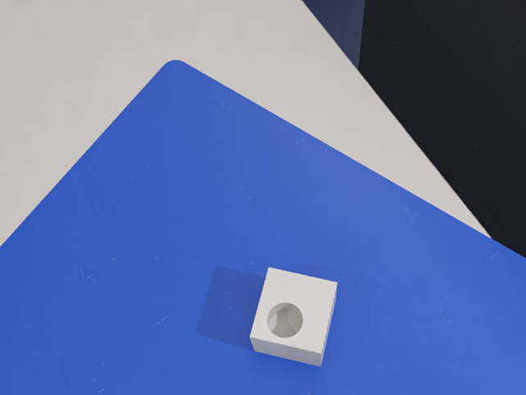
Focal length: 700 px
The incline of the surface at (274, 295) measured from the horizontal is 0 degrees.
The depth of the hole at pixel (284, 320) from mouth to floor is 1 in.
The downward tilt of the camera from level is 65 degrees.
